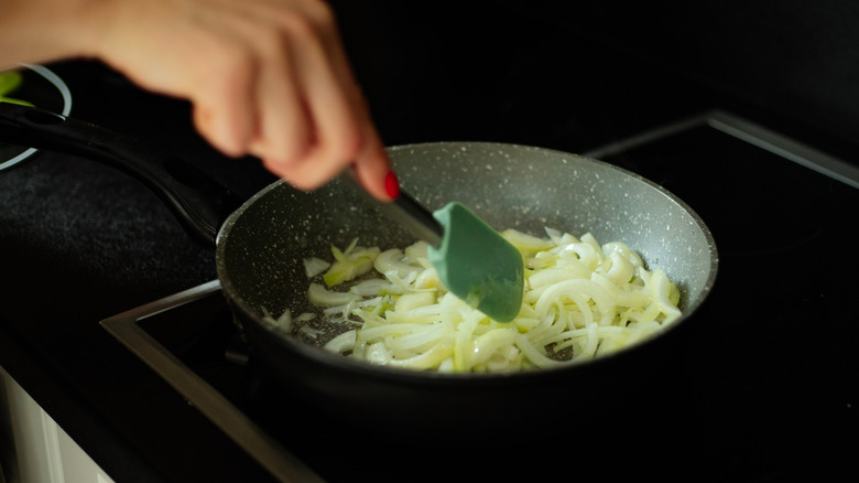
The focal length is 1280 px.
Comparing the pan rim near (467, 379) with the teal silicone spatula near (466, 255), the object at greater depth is the teal silicone spatula.
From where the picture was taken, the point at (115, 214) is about 91.7 cm away.
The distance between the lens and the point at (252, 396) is 71.9 cm.
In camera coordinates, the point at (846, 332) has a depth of 80.8 cm.
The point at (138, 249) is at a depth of 87.5 cm.
